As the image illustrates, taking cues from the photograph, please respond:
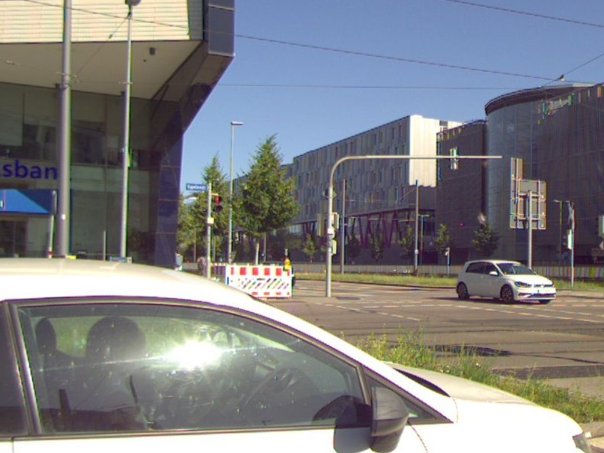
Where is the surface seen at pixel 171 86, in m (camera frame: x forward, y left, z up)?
(33.46, 5.52, 5.86)

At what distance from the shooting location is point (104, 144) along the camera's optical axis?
34.4m

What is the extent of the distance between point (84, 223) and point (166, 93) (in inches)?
323

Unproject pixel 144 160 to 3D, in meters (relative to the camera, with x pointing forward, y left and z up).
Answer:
(34.90, 7.02, 2.84)

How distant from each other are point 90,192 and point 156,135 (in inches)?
313

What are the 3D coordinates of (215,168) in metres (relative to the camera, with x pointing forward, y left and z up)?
(46.21, 5.04, 3.33)

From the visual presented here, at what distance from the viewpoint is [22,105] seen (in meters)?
33.6

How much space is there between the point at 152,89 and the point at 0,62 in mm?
6217

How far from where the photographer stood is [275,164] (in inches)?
1474

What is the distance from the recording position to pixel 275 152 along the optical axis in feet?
123

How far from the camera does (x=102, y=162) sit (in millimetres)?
34398

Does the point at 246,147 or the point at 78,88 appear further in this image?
the point at 246,147

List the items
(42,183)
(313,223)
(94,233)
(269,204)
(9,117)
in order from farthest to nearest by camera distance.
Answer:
1. (94,233)
2. (269,204)
3. (9,117)
4. (42,183)
5. (313,223)

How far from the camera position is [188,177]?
2328cm

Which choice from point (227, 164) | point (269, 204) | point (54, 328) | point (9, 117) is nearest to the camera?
point (54, 328)

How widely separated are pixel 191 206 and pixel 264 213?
10.8m

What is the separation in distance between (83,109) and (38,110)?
181cm

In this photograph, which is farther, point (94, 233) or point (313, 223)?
point (94, 233)

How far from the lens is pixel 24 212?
3715 centimetres

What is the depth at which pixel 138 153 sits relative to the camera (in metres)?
38.9

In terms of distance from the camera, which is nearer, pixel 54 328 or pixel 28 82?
pixel 54 328

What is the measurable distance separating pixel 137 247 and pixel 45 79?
308 inches

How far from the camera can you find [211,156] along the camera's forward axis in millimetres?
46157
